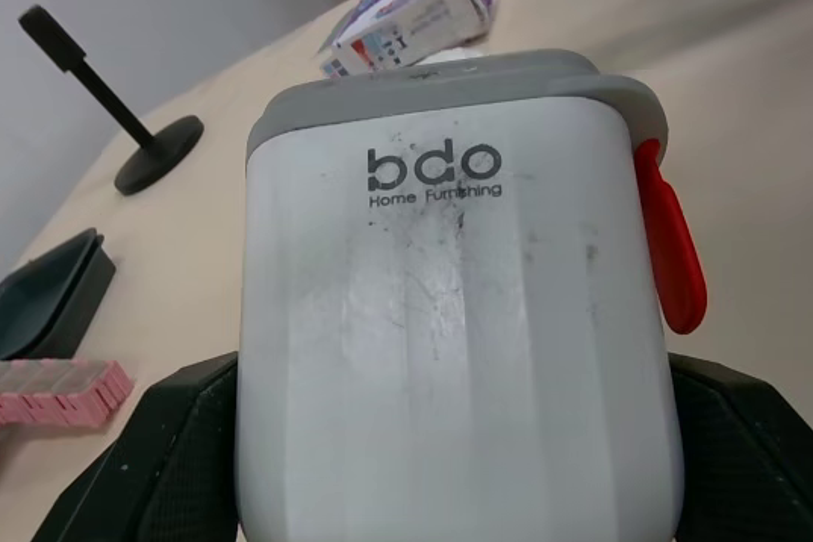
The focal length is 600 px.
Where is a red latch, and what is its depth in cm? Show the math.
Pixel: (680, 279)
Endpoints: (641, 146), (693, 329)
Apparent size = sqrt((693 - 641)**2 + (329 - 146)**2) = 190 px
Real size ~ 3.1 cm
Distance from the camera = focal length * real size / apparent size = 600 * 3.1 / 190 = 9.8 cm
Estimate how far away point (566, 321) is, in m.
0.075
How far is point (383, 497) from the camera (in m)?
0.071
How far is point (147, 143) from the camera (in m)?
0.568
